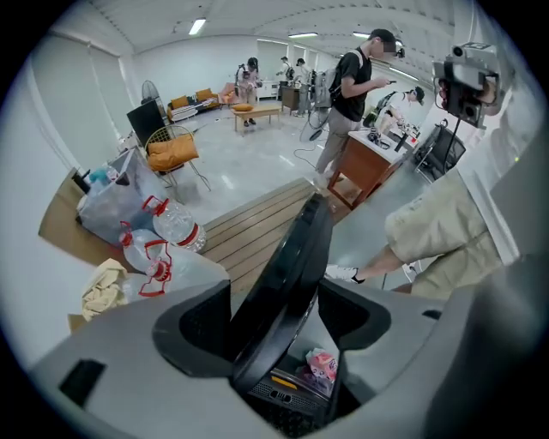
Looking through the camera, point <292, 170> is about 1.7 m away.
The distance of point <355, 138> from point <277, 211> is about 0.9 m.
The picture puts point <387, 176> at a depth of 1.2 m.
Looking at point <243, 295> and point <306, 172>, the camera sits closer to point <243, 295>.
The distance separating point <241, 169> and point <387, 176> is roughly 1.9 m.
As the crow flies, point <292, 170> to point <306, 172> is 0.2 m.
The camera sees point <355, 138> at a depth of 0.9 m.
